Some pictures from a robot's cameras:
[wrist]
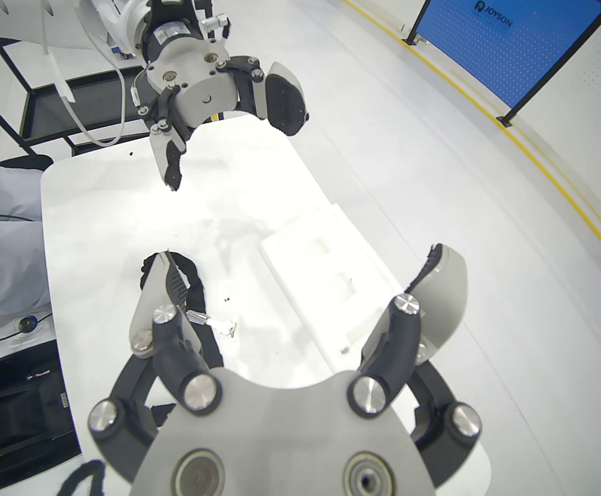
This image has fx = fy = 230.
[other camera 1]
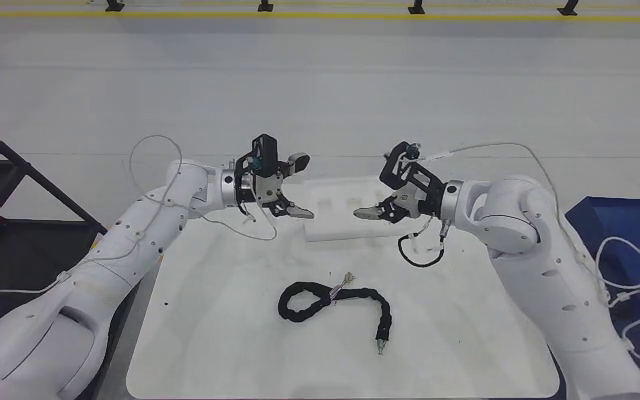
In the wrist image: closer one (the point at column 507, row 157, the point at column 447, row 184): the point at column 447, row 184
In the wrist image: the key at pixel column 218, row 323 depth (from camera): 0.4 metres
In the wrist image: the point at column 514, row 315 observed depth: 1.1 metres
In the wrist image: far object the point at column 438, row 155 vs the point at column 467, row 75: the point at column 467, row 75
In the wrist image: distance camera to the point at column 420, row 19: 2.3 metres
